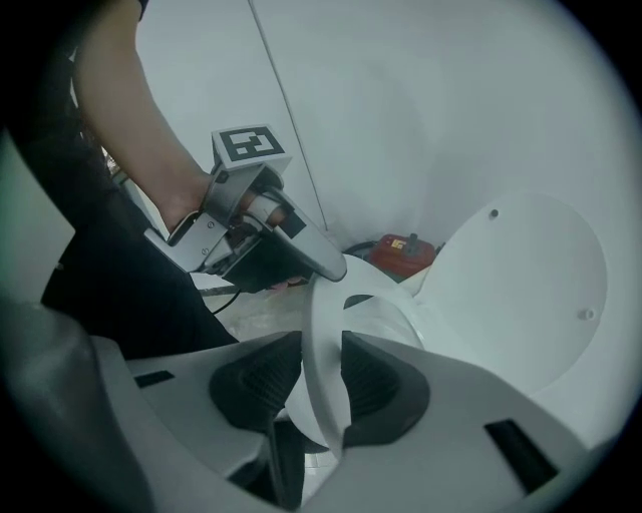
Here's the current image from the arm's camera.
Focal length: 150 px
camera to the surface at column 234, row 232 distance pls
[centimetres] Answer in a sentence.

Relative to the camera, the surface at column 234, row 232 sits at a depth of 14.1 cm.

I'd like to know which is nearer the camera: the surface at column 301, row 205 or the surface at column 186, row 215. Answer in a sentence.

Of the surface at column 301, row 205 and the surface at column 186, row 215, the camera is closer to the surface at column 186, row 215.

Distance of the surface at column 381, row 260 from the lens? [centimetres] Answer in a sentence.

The distance from the camera to the surface at column 381, row 260 comes out to 63.7 cm.

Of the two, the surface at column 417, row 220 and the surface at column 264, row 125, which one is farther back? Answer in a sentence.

In this photo, of the surface at column 417, row 220 and the surface at column 264, row 125, the more distant one is the surface at column 417, row 220.

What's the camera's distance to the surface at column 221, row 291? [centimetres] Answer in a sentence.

Along the camera's viewing axis, the surface at column 221, row 291 is 97.0 cm out.

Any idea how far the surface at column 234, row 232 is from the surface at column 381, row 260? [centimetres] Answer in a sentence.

The estimated distance from the surface at column 381, row 260 to the surface at column 234, row 232 is 60.9 cm.

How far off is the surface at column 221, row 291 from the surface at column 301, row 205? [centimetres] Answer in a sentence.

The surface at column 301, row 205 and the surface at column 221, row 291 are 84.6 cm apart.

